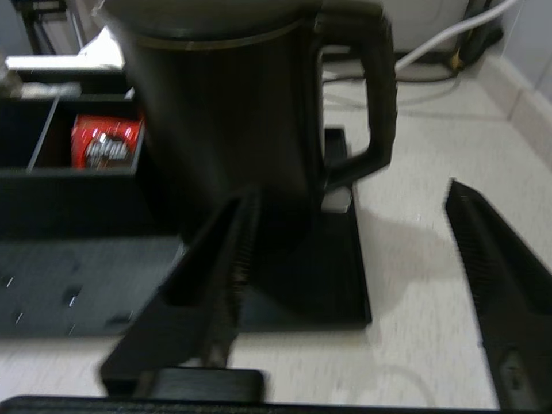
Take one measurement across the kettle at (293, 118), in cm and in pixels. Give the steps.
True span ≈ 16.1 cm
Edges: (145, 118), (395, 118)
Apparent span = 395 - 145 = 250 px
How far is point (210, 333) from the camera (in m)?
0.072
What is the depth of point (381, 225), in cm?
35.2
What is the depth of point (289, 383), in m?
0.251
